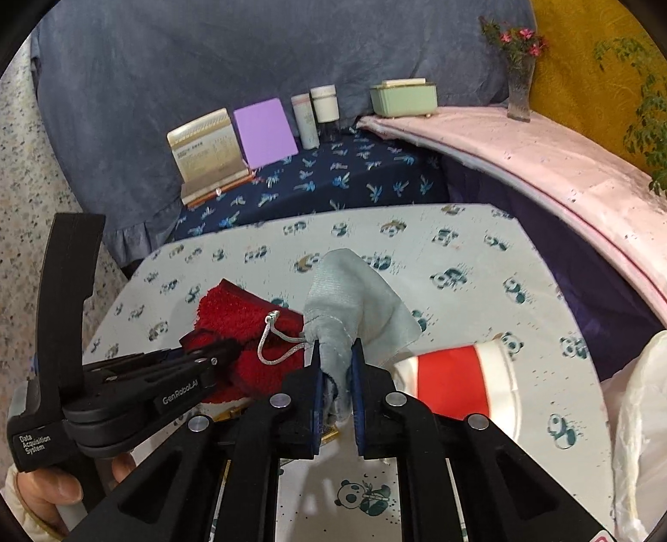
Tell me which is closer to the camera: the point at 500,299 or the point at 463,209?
the point at 500,299

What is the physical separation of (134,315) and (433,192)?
0.754 metres

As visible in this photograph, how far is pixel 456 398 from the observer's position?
13.8 centimetres

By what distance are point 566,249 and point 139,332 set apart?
771 millimetres

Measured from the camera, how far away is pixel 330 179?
1.941ft

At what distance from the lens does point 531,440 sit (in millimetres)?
122

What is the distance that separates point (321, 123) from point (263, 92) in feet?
0.754

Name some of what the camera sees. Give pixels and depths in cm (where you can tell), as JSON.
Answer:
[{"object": "green box", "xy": [404, 97], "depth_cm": 65.7}, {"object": "grey drawstring pouch", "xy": [350, 287], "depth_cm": 15.0}, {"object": "pink ledge", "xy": [552, 166]}, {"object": "white plastic bag", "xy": [647, 424]}, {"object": "purple card", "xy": [264, 132], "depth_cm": 76.2}, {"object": "card box", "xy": [204, 153], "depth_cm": 72.0}]

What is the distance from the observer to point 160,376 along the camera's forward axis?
91 mm

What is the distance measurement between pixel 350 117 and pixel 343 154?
0.237 meters

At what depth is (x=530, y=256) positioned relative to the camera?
257mm

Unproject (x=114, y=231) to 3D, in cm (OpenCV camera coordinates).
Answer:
(-72.7, -14.2, 65.9)

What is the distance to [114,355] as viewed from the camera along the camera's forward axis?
269mm

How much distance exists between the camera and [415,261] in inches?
11.18

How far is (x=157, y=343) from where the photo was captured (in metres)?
0.271

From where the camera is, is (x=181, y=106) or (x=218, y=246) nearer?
(x=218, y=246)

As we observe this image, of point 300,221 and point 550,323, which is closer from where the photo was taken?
point 550,323

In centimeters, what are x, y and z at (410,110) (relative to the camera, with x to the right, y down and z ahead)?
(23.4, -49.5, 68.9)
